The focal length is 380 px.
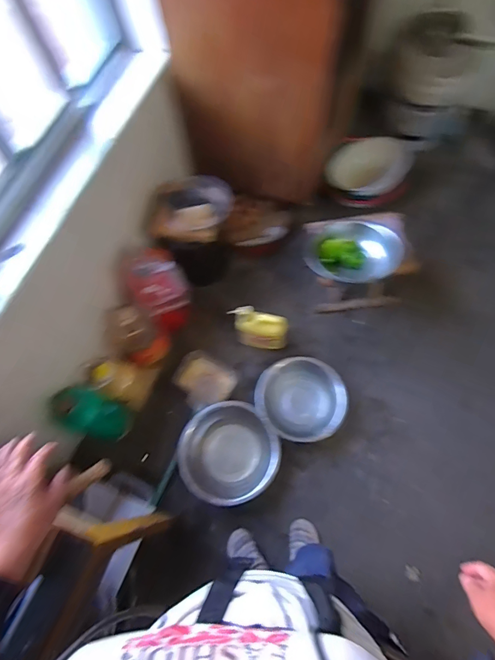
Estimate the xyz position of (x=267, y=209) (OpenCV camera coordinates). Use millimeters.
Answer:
(77, -466, 1469)

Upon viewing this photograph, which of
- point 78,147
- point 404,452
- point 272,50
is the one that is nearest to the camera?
point 78,147

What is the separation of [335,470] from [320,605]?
865mm

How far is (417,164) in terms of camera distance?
1.425 m

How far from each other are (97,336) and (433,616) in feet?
4.059

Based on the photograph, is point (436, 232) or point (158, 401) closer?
point (158, 401)

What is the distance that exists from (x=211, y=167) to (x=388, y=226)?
2.059 feet

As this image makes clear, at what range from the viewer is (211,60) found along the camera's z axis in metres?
1.082

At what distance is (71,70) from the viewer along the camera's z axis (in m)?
1.370

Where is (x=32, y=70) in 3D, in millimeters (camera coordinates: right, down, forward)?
(-526, -638, 943)

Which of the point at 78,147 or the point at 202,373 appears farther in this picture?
the point at 202,373

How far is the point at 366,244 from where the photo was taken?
1.195m

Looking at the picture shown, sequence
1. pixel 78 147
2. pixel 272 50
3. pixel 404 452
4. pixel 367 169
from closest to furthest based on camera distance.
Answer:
pixel 78 147
pixel 272 50
pixel 404 452
pixel 367 169

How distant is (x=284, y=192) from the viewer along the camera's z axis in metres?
1.409

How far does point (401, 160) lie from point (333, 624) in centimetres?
150.5

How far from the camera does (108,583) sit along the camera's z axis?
3.135 ft

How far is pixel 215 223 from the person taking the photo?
119.2 centimetres

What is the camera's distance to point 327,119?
1.266 metres

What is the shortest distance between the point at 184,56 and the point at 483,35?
1072 mm

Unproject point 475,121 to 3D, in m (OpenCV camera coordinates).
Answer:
(0.919, -0.842, 1.505)

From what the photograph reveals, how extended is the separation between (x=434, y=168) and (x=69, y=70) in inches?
54.61

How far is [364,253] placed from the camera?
1.200 meters

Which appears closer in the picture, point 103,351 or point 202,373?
point 103,351
